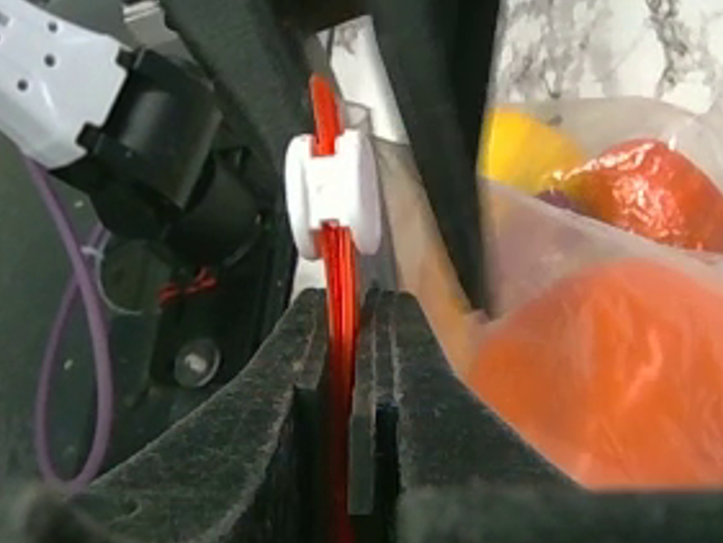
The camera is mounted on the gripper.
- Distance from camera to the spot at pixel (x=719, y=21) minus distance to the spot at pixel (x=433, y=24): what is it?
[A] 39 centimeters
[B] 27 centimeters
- [A] 39 centimeters
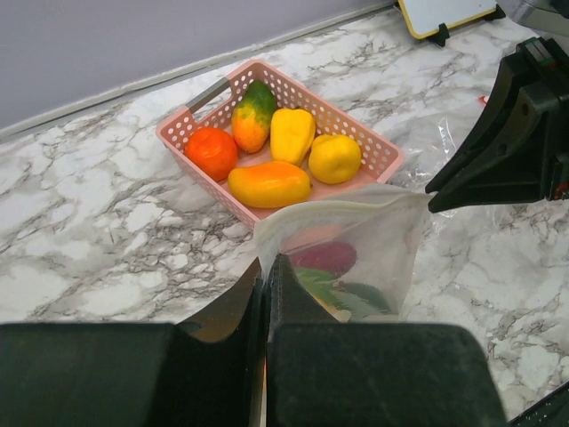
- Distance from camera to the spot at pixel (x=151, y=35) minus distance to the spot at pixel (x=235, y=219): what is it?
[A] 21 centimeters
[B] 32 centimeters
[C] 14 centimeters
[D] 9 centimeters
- [D] 9 centimeters
